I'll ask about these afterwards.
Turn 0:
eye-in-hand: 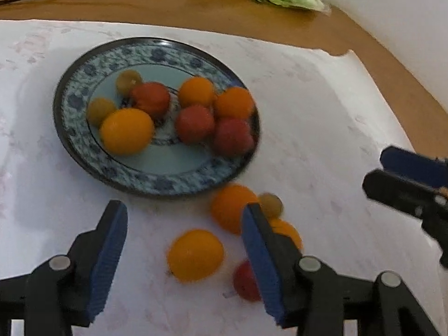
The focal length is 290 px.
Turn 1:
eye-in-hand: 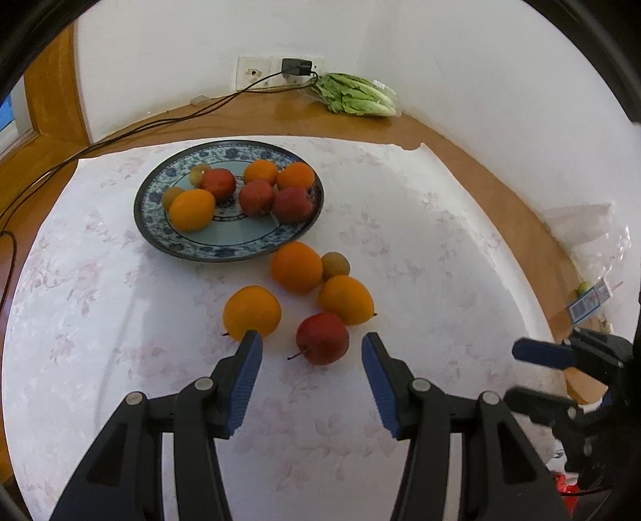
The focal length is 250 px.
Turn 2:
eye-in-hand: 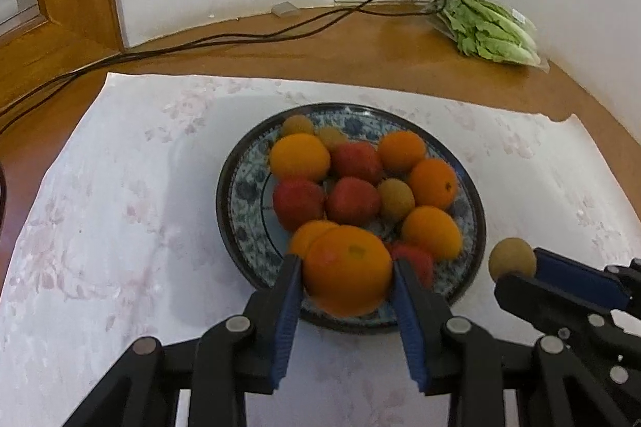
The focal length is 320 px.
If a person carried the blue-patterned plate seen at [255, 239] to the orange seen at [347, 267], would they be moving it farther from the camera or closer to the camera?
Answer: Closer
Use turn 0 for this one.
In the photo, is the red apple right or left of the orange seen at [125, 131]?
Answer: Right
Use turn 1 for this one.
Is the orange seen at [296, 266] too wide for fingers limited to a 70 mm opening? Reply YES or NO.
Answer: NO
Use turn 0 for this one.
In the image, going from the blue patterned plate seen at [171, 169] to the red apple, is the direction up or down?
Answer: Down
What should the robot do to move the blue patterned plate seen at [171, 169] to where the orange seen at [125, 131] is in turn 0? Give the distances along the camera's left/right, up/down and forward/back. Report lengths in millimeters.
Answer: Left 31 mm, up 29 mm, back 23 mm
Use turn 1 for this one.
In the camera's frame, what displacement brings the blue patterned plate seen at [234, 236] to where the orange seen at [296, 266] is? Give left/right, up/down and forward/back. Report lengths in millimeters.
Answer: Right 52 mm, down 25 mm, back 32 mm
